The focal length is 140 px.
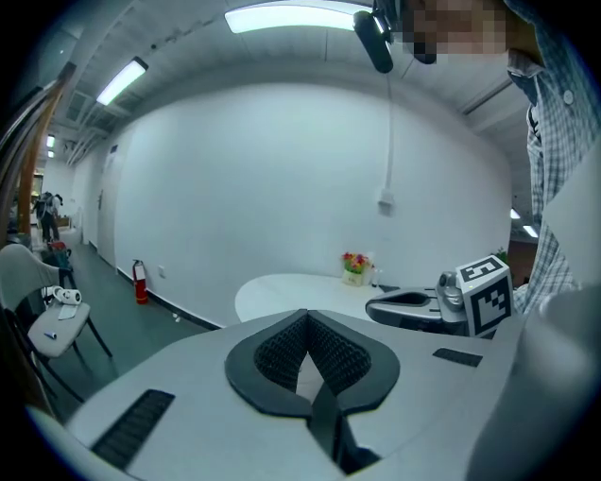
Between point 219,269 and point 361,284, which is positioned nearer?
point 361,284

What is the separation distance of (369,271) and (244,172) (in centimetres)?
101.2

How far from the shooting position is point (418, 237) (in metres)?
0.809

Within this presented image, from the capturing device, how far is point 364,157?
2.594 feet

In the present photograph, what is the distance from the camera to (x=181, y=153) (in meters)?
0.876

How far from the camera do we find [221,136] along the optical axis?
0.843 metres

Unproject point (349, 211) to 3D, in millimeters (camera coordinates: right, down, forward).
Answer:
(296, -180, 833)

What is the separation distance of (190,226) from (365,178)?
1.269 m

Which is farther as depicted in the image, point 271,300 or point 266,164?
point 266,164

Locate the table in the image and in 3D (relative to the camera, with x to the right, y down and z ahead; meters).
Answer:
(310, 287), at (0.049, 0.234, 0.682)

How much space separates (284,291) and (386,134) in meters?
1.167

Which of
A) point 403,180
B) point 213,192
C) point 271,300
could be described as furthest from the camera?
point 213,192

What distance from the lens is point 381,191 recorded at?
782 millimetres

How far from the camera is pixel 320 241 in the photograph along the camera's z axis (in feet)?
2.835

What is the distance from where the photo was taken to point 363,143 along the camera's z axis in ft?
2.560

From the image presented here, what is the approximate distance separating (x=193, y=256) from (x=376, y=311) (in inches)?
47.43

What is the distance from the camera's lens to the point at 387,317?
0.167 metres

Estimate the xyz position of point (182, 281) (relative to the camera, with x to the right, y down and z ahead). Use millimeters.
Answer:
(-985, 337, 979)
